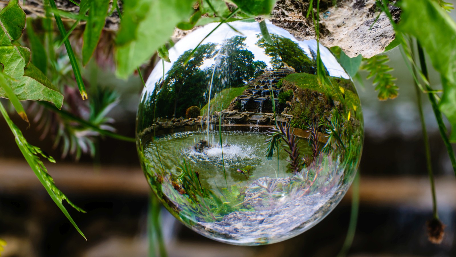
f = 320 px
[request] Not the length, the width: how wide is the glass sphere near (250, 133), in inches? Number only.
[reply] 3
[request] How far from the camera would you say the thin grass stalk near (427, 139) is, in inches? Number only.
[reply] 5
